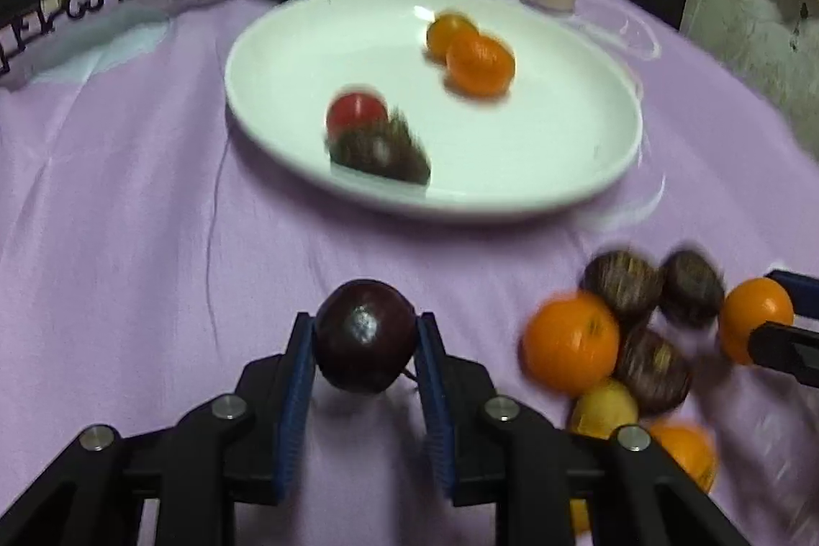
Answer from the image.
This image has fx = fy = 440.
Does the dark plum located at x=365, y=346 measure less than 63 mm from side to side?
Yes
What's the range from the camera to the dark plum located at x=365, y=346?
104 mm
